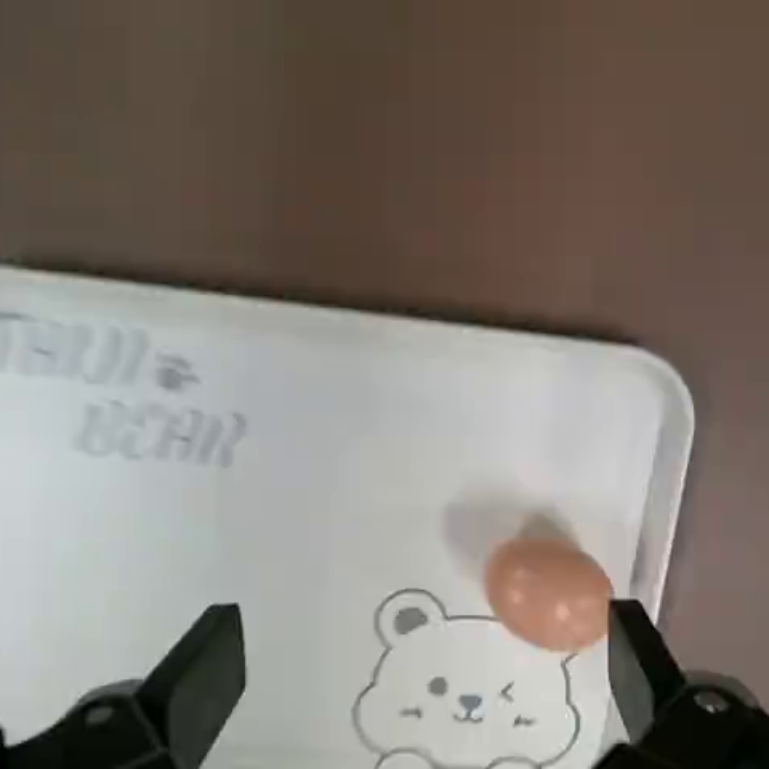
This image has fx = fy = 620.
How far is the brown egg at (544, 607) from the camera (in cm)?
25.0
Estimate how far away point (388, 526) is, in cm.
26.4
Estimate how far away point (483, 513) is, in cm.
26.5
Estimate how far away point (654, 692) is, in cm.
10.5
